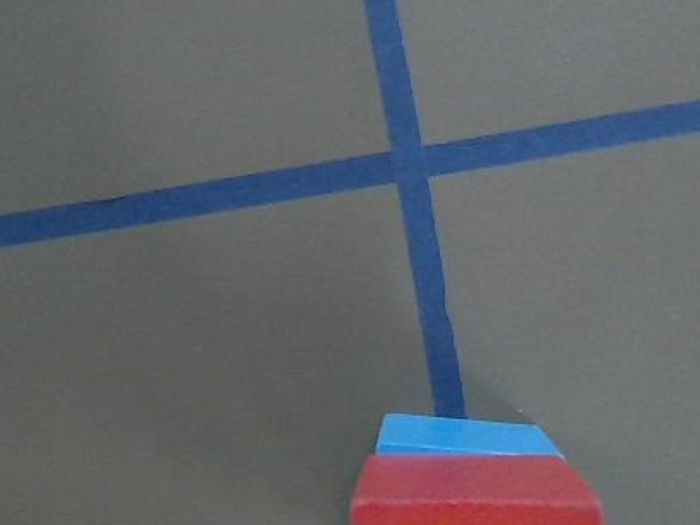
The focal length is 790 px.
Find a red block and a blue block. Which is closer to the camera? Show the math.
Red block: at (418, 505), depth ≈ 16.1 cm
Blue block: at (403, 433), depth ≈ 22.7 cm
Compare the depths: 16.1 < 22.7
Closer: red block
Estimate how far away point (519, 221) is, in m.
0.255
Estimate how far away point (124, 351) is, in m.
0.254
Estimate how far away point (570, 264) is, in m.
0.256
